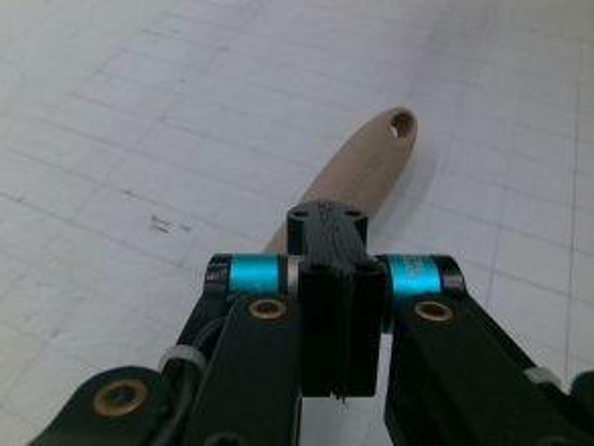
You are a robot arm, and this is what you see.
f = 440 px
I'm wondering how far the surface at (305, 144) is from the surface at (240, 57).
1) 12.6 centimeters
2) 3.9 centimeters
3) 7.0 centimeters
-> 3) 7.0 centimeters
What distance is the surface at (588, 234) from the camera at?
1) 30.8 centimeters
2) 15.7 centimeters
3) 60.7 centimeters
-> 2) 15.7 centimeters
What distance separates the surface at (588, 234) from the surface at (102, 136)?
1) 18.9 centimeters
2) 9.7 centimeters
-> 1) 18.9 centimeters
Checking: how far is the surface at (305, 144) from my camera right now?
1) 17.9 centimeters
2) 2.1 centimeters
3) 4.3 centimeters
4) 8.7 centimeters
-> 1) 17.9 centimeters
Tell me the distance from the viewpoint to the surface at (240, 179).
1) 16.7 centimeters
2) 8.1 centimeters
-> 1) 16.7 centimeters
